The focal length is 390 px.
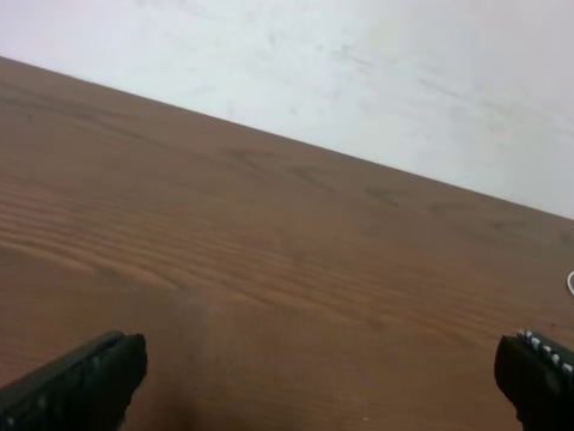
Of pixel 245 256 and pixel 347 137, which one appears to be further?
pixel 347 137

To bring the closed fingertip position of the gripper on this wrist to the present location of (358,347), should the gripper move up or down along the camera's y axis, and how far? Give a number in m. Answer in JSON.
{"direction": "down", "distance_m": 0.072}

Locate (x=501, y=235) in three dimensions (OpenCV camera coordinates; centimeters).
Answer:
(31.2, 2.9, 53.5)

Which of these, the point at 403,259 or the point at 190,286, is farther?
the point at 403,259

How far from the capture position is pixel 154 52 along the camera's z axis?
21.51 inches

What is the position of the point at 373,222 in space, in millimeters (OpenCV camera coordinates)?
(107, 8, 470)

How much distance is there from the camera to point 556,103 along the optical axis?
1.806 ft

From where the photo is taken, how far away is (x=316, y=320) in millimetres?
321

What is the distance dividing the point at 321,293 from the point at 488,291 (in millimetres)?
207

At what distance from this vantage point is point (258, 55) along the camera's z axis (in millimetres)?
540

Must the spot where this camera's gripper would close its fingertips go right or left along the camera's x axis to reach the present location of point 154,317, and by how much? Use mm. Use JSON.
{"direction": "left", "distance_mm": 102}

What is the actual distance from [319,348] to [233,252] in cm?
12.1

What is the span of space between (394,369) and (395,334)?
36mm

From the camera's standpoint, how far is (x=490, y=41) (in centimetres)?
51.2

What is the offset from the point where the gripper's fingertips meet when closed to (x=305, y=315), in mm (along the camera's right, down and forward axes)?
(7, 49, 227)

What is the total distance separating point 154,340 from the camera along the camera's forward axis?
0.893 feet

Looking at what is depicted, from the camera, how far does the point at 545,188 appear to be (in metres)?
0.627

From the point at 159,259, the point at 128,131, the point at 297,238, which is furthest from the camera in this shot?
the point at 128,131

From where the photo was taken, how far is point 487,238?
0.514 m

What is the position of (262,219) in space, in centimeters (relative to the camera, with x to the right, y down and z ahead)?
(-2.5, 0.5, 41.6)

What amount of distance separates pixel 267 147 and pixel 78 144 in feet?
0.757

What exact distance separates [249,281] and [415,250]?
212 mm

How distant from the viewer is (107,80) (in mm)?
574

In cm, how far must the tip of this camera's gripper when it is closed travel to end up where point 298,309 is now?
23.6

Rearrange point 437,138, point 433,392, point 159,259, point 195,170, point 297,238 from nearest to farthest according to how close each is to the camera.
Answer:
1. point 433,392
2. point 159,259
3. point 297,238
4. point 195,170
5. point 437,138

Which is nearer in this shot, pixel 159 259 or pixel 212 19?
pixel 159 259

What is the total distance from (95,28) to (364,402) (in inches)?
21.82
